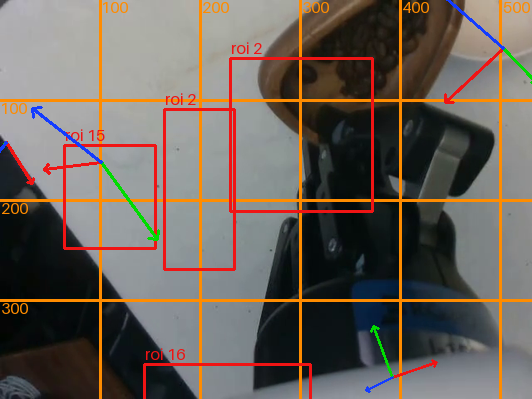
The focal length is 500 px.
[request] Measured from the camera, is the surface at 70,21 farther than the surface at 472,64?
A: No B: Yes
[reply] B
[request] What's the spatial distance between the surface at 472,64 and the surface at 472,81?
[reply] 0.5 in.
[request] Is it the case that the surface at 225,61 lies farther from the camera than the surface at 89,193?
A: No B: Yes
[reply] A
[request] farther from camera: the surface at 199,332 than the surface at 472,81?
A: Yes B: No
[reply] A
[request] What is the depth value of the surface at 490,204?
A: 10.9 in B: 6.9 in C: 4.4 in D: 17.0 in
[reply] D
